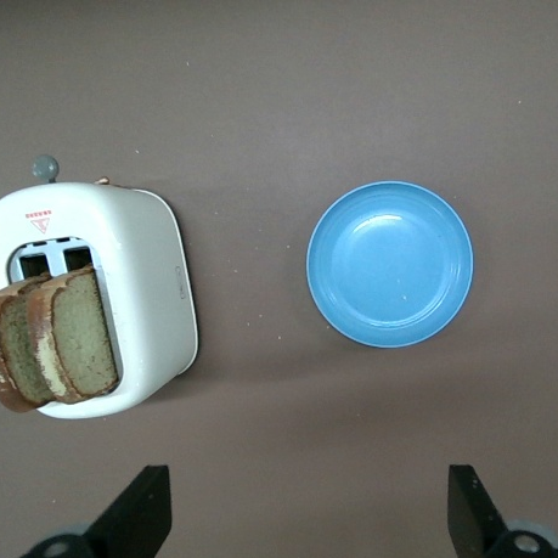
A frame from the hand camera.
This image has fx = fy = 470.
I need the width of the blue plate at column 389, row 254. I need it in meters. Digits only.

0.196

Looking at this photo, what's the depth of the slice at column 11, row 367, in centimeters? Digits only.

36.8

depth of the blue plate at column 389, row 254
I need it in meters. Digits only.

0.575

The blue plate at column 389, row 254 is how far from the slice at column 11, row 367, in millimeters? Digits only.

395

